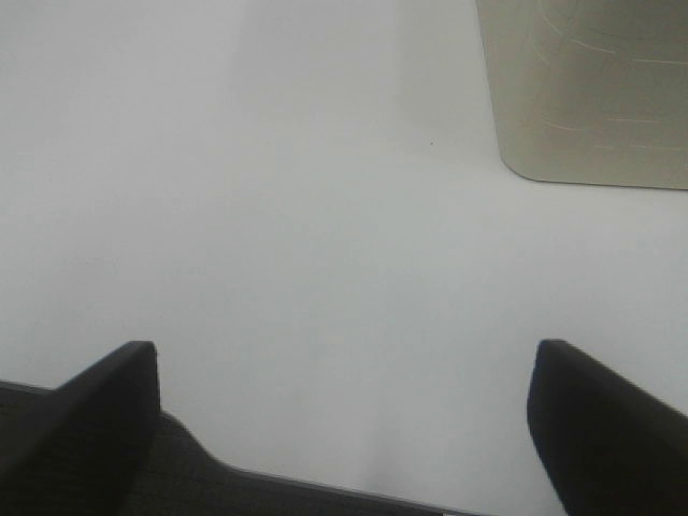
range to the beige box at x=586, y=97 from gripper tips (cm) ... 30.3
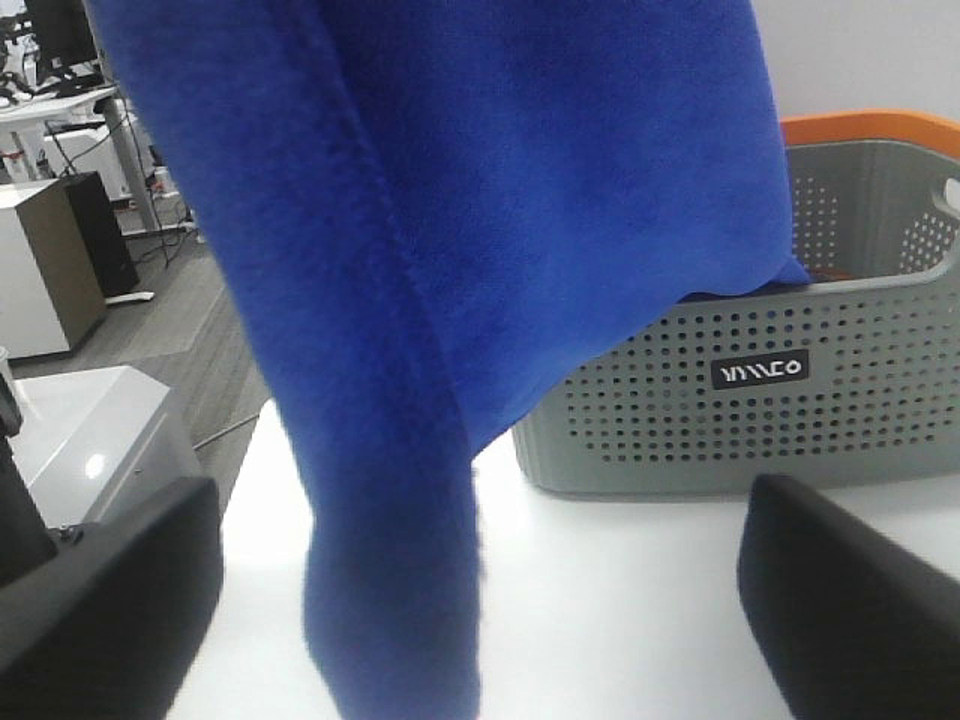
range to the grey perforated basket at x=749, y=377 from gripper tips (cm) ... 32.1
